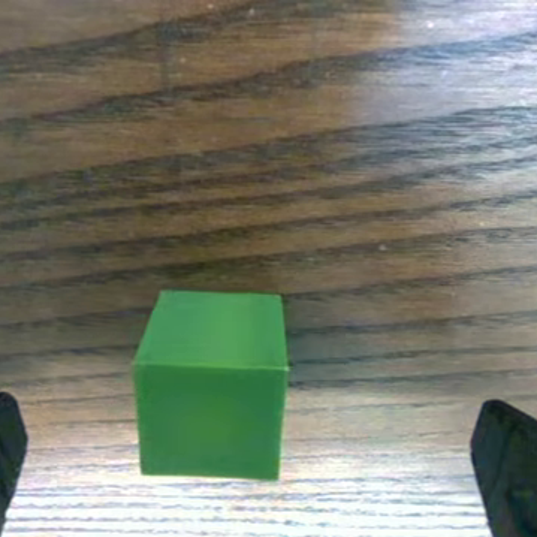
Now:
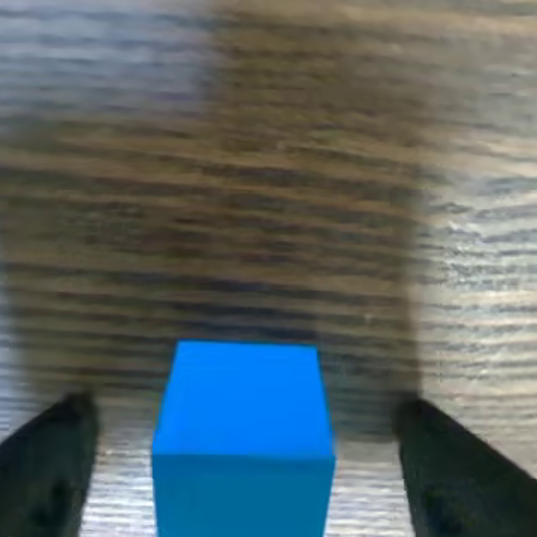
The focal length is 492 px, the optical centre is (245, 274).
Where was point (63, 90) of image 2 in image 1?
out of view
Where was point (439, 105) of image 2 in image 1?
out of view
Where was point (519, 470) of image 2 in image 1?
on the gripper
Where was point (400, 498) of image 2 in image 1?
on the gripper
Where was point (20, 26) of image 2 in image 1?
out of view
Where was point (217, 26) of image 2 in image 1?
out of view
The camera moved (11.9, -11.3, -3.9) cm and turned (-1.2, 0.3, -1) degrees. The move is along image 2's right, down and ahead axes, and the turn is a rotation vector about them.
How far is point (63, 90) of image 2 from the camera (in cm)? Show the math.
In image 1: out of view, so can't triangulate
Depth by eye ≈ 7.2 cm
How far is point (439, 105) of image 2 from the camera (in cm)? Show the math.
In image 1: out of view, so can't triangulate
Depth by eye ≈ 7.3 cm
